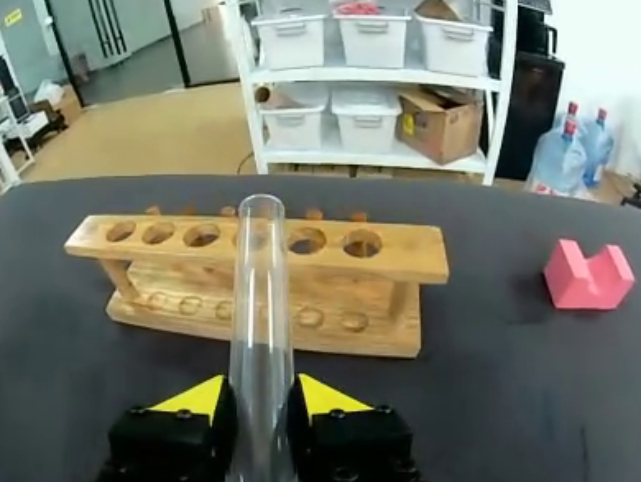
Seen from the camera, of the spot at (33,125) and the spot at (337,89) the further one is the spot at (33,125).
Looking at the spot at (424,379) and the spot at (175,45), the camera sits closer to the spot at (424,379).
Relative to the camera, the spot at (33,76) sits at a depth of 2.85 meters.
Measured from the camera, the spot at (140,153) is 2.13 meters away.
